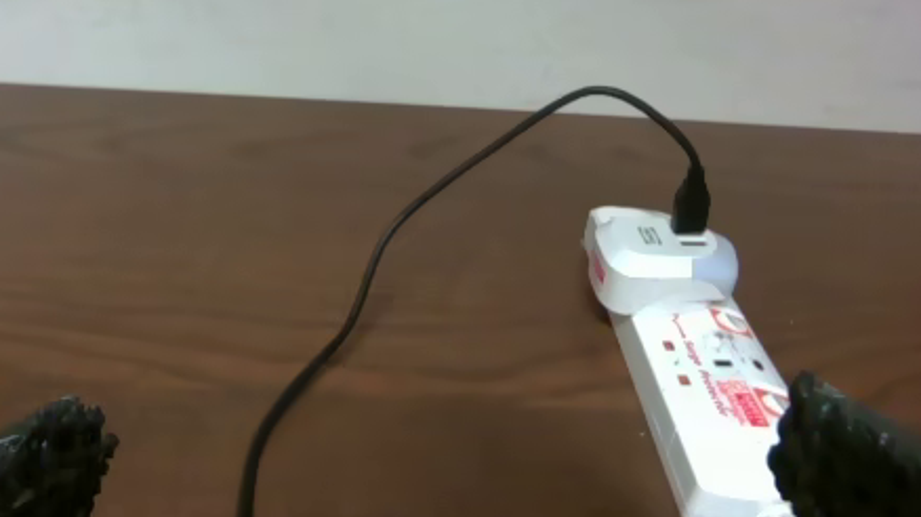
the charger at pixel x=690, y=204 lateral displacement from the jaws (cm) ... right by 13.6
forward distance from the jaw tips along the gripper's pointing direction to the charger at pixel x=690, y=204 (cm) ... 24.5
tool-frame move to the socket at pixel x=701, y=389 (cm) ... right by 12.0; down by 12.4; forward by 16.4
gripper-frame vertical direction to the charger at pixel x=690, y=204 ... down
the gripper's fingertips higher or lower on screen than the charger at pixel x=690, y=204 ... lower
